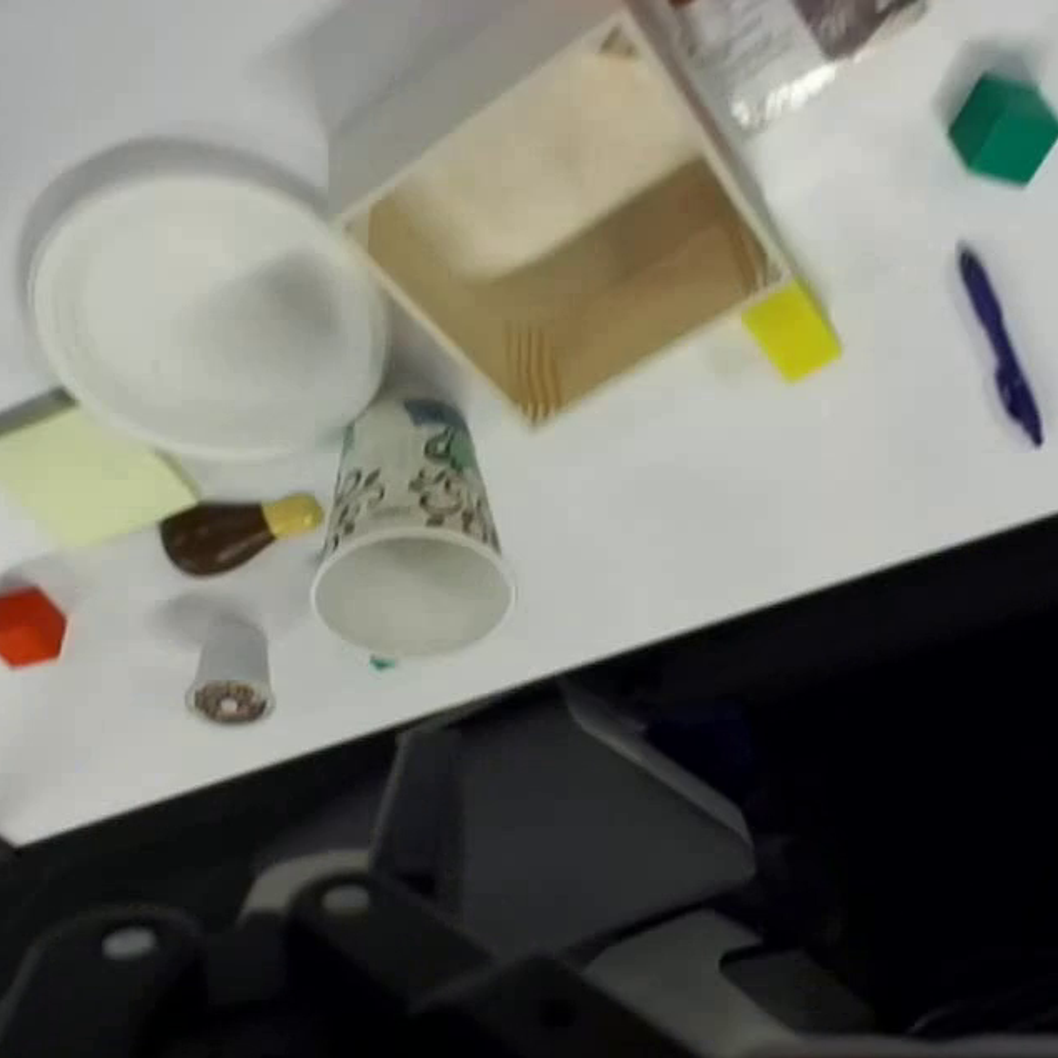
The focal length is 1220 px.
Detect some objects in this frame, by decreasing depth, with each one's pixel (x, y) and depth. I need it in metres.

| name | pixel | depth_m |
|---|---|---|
| coffee pod | [230, 685] | 0.661 |
| brown light bulb | [204, 538] | 0.620 |
| blue pen | [1017, 395] | 0.620 |
| yellow sticky note pad | [788, 325] | 0.549 |
| white plate | [190, 300] | 0.530 |
| wooden box | [550, 195] | 0.513 |

